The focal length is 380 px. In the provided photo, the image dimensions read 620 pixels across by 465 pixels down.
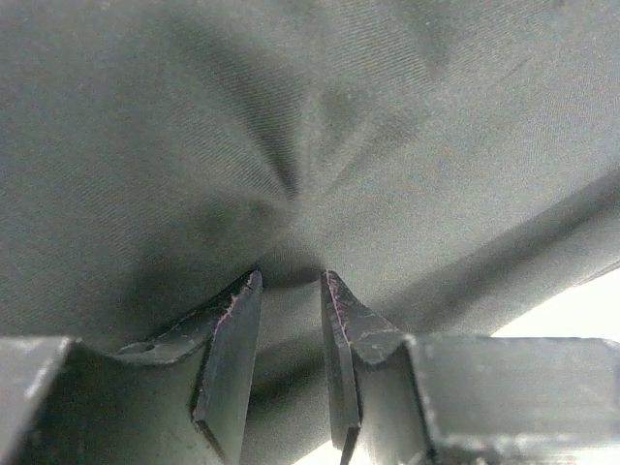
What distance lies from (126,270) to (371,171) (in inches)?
3.15

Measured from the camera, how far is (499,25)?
0.109 metres

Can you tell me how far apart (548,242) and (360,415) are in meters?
0.164

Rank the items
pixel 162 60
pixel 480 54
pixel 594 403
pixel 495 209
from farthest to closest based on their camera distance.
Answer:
pixel 495 209 > pixel 480 54 > pixel 162 60 > pixel 594 403

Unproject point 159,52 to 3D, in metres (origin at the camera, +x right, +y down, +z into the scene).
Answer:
(-0.032, -0.040, 0.083)

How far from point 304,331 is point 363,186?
65mm

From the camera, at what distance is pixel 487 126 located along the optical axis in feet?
0.418

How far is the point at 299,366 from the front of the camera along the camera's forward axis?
165 millimetres

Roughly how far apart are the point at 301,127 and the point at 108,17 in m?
0.049

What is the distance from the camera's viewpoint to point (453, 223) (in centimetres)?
14.9

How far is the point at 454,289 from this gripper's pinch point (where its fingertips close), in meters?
0.079

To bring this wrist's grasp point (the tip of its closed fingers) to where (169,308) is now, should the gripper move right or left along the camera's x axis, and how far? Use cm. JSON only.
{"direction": "left", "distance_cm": 3.8}

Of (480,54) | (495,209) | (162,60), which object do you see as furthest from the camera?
(495,209)

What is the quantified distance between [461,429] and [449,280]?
0.498 feet

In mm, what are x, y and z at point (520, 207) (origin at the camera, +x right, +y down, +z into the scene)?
(92, -12, 159)

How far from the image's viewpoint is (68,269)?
102 millimetres

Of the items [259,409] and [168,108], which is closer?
[168,108]

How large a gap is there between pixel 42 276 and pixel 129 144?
0.045 metres

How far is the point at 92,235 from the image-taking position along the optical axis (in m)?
0.098

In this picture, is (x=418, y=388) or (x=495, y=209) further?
(x=495, y=209)

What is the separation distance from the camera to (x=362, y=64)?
0.099 meters

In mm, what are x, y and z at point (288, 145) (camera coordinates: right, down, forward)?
(-4, -24, 103)

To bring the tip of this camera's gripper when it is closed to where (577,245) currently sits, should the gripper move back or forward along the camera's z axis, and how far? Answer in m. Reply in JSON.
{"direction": "forward", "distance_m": 0.033}

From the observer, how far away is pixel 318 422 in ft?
0.570

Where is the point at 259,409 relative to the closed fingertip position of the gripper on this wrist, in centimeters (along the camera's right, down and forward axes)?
(-1.4, 5.9, 1.7)

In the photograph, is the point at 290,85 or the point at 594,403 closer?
the point at 594,403

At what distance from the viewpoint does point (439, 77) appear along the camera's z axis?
11.1cm
